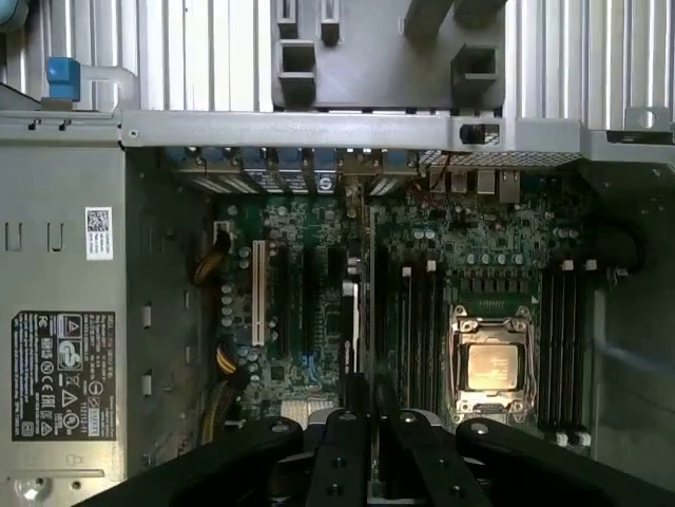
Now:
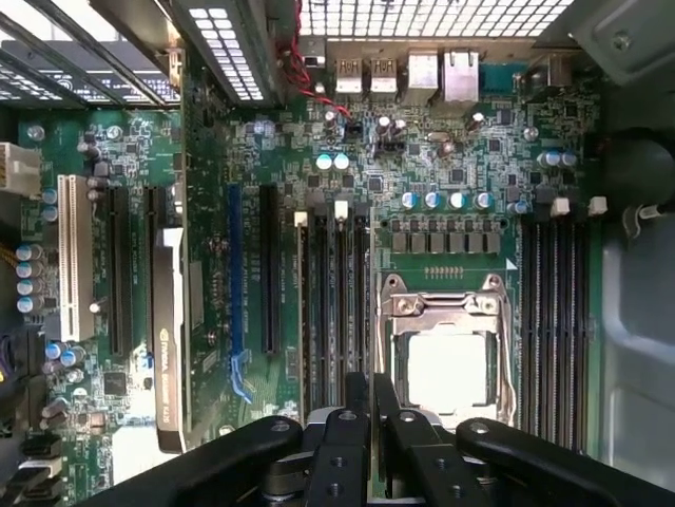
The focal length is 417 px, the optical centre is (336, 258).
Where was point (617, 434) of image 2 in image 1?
[601, 410]
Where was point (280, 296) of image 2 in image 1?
[387, 317]
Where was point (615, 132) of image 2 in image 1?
[603, 218]
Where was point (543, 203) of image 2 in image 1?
[556, 260]
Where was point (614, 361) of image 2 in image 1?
[600, 364]
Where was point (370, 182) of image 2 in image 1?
[446, 245]
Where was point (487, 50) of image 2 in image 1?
[525, 170]
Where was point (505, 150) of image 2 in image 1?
[533, 226]
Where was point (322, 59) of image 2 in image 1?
[424, 175]
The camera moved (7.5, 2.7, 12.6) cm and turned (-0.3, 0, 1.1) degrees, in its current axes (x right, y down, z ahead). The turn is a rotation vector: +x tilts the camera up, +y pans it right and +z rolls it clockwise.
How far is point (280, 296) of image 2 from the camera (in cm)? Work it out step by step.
Match in image 1: (387, 317)
Lens distortion: small
With the camera's turn undone = (387, 317) rotated by (0.3, 0, -1.1) degrees = (388, 314)
Shift in x = 388 - 280 = 108 px
Pixels from centre = 388 - 336 = 52 px
Depth = (focal length × move right - pixels from centre × move ahead) / shift = (417 × 7.5 - 52 × 12.6) / 108 = (3127.5 - 655.2) / 108 = 2472.3 / 108 = 22.9 cm
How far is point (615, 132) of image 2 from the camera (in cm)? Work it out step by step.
Match in image 1: (603, 218)
Lens distortion: small
With the camera's turn undone = (603, 218) rotated by (0.3, 0, -1.1) degrees = (602, 211)
Shift in y = 211 - 132 = 79 px
Pixels from centre = 211 - 258 = -47 px
Depth = (focal length × move down - pixels from centre × move ahead) / shift = (417 × 2.7 - (-47) × 12.6) / 79 = (1125.9 - (-592.2)) / 79 = 1718.1 / 79 = 21.7 cm
